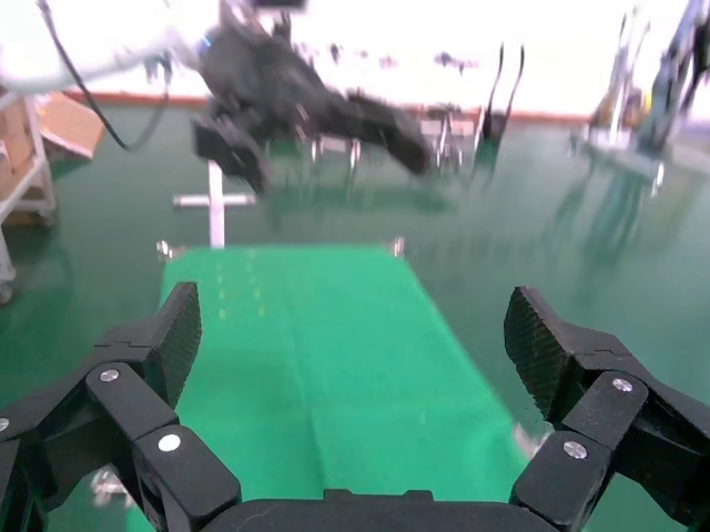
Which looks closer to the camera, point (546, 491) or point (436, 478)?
point (546, 491)

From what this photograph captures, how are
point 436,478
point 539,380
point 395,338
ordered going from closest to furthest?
1. point 539,380
2. point 436,478
3. point 395,338

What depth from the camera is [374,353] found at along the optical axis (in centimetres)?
92.4

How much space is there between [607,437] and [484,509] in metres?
0.032

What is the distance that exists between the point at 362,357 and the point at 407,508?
2.798 ft

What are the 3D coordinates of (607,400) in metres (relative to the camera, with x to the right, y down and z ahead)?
(0.049, 0.027, 0.097)

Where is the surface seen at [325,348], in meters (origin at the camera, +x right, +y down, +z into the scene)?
(-0.058, 0.159, 0.926)

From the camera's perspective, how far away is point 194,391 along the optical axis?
82.2cm

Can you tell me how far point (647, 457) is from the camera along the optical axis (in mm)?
98

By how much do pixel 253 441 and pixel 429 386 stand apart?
31.8cm

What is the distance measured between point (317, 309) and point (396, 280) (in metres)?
0.211

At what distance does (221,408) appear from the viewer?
2.599 ft

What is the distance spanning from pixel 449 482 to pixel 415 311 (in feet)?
1.319

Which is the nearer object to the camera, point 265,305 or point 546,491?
point 546,491

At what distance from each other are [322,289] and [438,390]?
1.201 ft

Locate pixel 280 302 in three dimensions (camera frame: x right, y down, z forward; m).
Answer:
(-0.165, 0.079, 1.049)

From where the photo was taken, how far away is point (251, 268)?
1.162 meters

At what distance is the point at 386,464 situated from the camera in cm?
71.5

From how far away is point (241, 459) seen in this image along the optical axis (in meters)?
0.712

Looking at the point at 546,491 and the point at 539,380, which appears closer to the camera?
the point at 546,491

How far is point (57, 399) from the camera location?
0.298 ft

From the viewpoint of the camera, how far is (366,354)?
36.19 inches

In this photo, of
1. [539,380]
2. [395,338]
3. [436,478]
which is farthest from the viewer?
[395,338]
